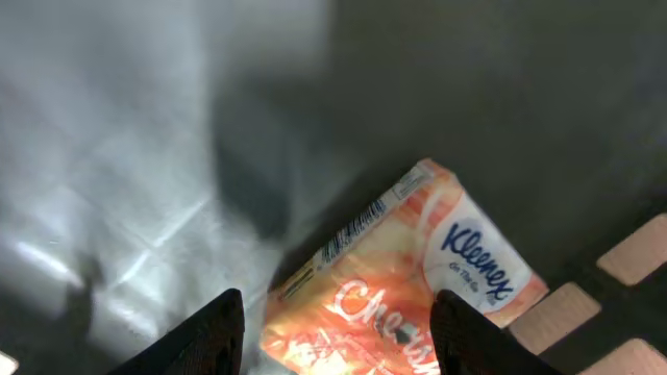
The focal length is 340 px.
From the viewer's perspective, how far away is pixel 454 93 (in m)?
0.10

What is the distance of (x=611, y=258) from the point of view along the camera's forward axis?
4.42 inches

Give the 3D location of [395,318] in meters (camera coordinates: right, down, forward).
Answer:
(0.017, 0.038, 0.098)

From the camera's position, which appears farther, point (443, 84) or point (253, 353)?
point (253, 353)

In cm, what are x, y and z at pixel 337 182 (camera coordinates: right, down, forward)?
(0.0, -0.2, 11.0)

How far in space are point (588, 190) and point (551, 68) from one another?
0.153ft

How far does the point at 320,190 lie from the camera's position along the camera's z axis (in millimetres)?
111

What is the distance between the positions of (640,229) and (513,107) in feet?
0.20

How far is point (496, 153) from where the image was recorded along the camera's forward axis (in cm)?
11.2

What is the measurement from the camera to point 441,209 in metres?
0.09

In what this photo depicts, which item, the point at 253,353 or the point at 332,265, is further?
the point at 253,353

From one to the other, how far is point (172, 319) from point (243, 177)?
5.8 centimetres

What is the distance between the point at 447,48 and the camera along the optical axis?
0.329 ft

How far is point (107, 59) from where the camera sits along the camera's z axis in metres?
0.09

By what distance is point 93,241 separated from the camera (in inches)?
4.17

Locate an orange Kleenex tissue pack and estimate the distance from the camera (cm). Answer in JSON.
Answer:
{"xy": [405, 276], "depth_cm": 9.6}

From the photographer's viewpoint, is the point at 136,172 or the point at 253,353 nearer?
the point at 136,172

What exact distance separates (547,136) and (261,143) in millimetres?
94

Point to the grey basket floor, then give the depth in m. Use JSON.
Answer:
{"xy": [115, 156], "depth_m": 0.099}
